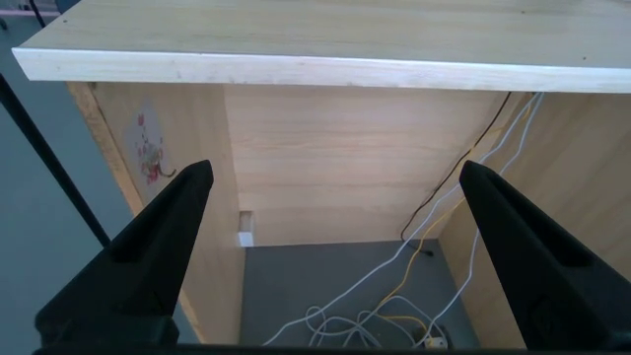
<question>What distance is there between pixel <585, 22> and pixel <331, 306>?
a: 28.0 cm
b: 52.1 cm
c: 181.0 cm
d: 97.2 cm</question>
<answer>d</answer>
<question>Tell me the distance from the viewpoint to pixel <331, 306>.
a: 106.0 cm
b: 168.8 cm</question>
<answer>a</answer>
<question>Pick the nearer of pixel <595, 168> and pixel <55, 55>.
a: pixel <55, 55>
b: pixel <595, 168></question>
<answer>a</answer>
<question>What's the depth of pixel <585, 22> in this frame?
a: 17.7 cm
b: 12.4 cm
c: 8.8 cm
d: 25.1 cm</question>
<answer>d</answer>
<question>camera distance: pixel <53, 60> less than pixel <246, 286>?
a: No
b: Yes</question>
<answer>b</answer>
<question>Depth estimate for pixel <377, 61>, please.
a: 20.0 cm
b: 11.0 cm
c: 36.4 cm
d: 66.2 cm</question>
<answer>a</answer>
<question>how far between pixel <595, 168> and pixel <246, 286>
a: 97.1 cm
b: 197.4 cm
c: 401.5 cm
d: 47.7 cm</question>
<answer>a</answer>
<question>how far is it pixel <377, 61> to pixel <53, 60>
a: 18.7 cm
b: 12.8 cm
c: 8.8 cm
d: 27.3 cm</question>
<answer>a</answer>
